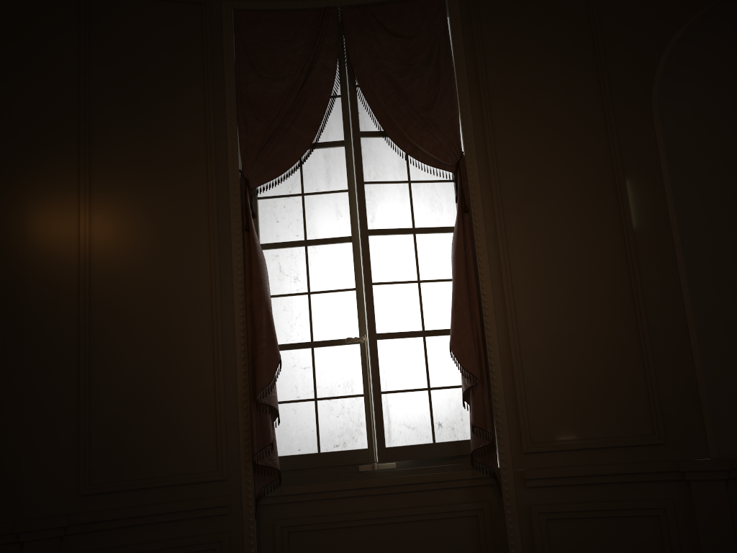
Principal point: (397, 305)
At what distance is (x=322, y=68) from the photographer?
383cm

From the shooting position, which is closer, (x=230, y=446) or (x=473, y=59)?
(x=230, y=446)

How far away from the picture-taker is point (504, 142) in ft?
11.9

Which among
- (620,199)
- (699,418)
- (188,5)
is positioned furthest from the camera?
(188,5)

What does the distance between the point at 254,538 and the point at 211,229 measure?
1680mm

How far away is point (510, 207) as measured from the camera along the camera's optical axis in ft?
11.7

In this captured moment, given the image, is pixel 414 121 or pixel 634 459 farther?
pixel 414 121

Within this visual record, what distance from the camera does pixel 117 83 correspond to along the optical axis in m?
3.58

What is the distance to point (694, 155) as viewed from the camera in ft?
11.4

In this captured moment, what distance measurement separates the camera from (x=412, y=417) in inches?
142

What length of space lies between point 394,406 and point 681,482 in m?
1.51

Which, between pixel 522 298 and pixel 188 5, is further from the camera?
pixel 188 5

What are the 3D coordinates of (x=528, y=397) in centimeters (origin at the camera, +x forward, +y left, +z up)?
(339, -69, -49)

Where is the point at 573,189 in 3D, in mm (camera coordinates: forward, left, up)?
(3469, -957, 635)

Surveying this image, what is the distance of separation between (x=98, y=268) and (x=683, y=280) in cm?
299

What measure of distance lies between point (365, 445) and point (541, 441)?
995 mm

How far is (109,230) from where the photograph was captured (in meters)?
3.41

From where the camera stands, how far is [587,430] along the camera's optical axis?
3.27 metres

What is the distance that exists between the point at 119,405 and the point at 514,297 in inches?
84.5

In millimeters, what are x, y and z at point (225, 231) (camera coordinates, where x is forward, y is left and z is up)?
(3594, 970, 419)

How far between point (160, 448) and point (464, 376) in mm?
1626

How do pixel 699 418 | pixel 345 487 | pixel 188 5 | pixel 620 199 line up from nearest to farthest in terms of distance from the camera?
pixel 699 418
pixel 620 199
pixel 345 487
pixel 188 5

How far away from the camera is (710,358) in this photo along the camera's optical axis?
321 centimetres
